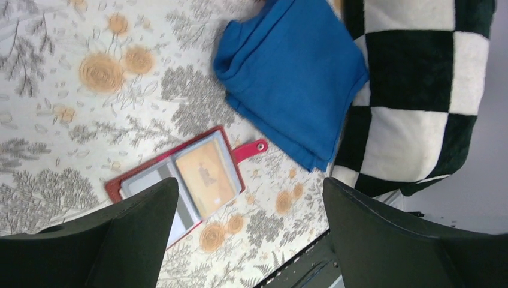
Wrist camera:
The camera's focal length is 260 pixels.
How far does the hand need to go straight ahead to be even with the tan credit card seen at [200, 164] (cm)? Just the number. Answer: 10.6
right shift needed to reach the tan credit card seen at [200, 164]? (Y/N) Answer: N
